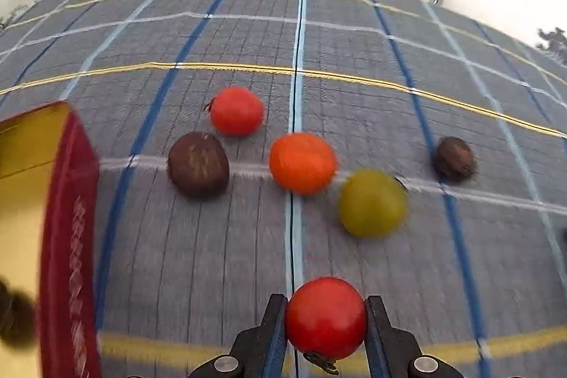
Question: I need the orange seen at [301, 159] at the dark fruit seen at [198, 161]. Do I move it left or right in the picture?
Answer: left

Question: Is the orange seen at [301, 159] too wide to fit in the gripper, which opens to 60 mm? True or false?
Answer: false

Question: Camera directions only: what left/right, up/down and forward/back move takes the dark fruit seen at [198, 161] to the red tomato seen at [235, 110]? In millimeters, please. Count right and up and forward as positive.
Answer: (12, 36, 23)

